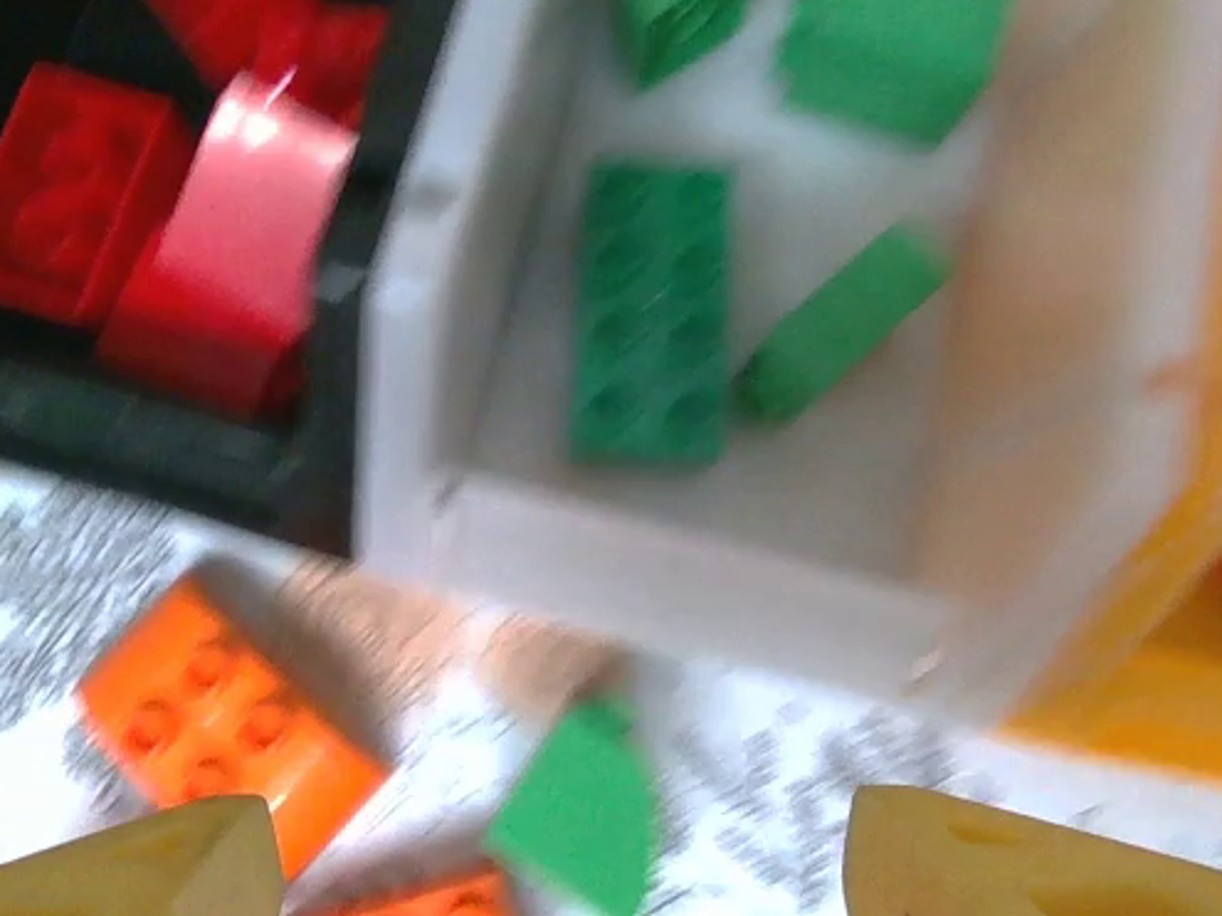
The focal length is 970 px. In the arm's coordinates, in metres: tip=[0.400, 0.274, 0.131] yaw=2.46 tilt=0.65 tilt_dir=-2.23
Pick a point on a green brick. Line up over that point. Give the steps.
Green brick: at (581, 811)
Going straight down, the gripper lands at: (565, 762)
Offset right in the picture ≈ 0.003 m
Offset up in the picture ≈ -0.008 m
Picture right, in the arm's axes = (cos(yaw), sin(yaw)) = (cos(2.46), sin(2.46)) = (-0.777, 0.630)
Picture up, in the arm's axes = (-sin(yaw), cos(yaw)) = (-0.630, -0.777)
Move = offset right * picture right + offset up * picture up = 0.003 * (-0.777, 0.630) + (-0.008) * (-0.630, -0.777) = (0.003, 0.008) m
Goal = tip + move = (0.400, 0.274) + (0.003, 0.008) = (0.403, 0.282) m
Distance to move = sqrt(0.003^2 + 0.008^2) = 0.009 m
Lined up before moving (within 0.02 m)? 0.009 < 0.02, so yes
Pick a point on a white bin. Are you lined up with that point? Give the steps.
White bin: at (667, 556)
Going straight down, the gripper lands at: (565, 762)
Offset right in the picture ≈ 0.019 m
Offset up in the picture ≈ 0.036 m
Picture right, in the arm's axes = (cos(yaw), sin(yaw)) = (cos(2.46), sin(2.46)) = (-0.777, 0.630)
Picture up, in the arm's axes = (-sin(yaw), cos(yaw)) = (-0.630, -0.777)
Move = offset right * picture right + offset up * picture up = 0.019 * (-0.777, 0.630) + 0.036 * (-0.630, -0.777) = (-0.037, -0.016) m
Goal = tip + move = (0.400, 0.274) + (-0.037, -0.016) = (0.363, 0.258) m
Distance to move = sqrt((-0.037)^2 + (-0.016)^2) = 0.040 m
Lined up (within 0.02 m)? 0.040 >= 0.02, so no
